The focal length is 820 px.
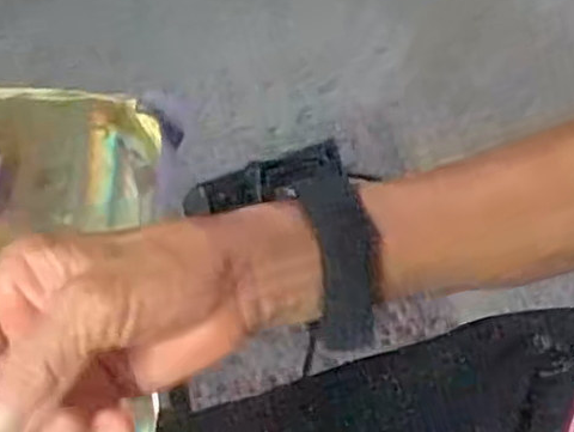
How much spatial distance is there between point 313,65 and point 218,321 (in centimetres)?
120.1

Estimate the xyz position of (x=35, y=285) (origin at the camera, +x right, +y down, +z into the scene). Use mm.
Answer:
(-84, 23, 271)

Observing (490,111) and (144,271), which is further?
(490,111)

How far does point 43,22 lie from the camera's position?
1653 mm

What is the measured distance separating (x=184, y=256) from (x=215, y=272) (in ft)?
0.039

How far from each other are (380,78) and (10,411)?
121.4 cm

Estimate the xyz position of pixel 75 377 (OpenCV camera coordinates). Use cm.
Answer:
(-6.6, 5.1, 25.4)

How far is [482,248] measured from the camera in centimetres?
33.0

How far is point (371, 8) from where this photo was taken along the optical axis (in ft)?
5.989

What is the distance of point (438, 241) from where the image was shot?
32.4cm

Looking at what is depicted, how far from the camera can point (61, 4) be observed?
164.6cm

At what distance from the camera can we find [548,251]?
34.0 centimetres

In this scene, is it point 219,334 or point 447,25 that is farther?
point 447,25

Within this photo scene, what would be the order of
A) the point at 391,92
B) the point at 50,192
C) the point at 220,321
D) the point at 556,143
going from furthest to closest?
the point at 391,92
the point at 50,192
the point at 556,143
the point at 220,321

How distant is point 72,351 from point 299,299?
0.287ft

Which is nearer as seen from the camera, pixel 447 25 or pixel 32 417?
pixel 32 417

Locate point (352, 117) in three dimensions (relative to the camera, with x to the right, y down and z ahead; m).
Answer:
(0.107, -0.161, 1.359)

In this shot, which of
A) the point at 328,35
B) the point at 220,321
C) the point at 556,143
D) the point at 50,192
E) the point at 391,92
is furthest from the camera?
the point at 328,35

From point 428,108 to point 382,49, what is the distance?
0.601 ft

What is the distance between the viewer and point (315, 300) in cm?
30.6

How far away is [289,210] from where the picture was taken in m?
0.304

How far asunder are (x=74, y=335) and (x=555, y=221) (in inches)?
7.80

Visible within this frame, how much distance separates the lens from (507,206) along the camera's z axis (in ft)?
1.097
